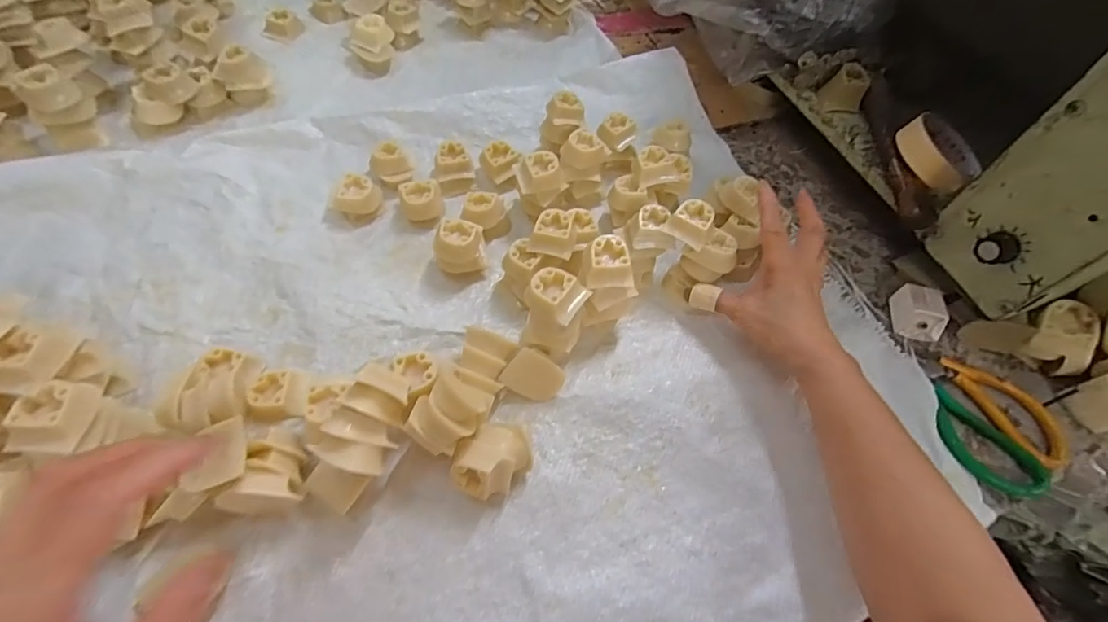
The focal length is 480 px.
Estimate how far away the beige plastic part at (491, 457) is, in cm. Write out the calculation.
Edge pixels: (451, 461), (531, 461)
True size ≈ 5.7 cm
Size in the image = 531 − 451 = 80 px
Distance from the camera = focal length × true size / size in the image = 480 × 5.7 / 80 = 34.2 cm
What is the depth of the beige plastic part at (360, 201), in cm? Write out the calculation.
Edge pixels: (338, 183), (377, 213)
True size ≈ 4.8 cm
Size in the image = √((377 − 338)² + (213 − 183)²) = 49 px
Distance from the camera = focal length × true size / size in the image = 480 × 4.8 / 49 = 47.0 cm
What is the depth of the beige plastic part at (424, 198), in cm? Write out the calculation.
Edge pixels: (399, 201), (443, 201)
True size ≈ 4.3 cm
Size in the image = 443 − 399 = 44 px
Distance from the camera = focal length × true size / size in the image = 480 × 4.3 / 44 = 46.9 cm
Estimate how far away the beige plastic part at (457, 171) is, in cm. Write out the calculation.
Edge pixels: (452, 140), (452, 196)
True size ≈ 5.9 cm
Size in the image = 196 − 140 = 56 px
Distance from the camera = focal length × true size / size in the image = 480 × 5.9 / 56 = 50.6 cm
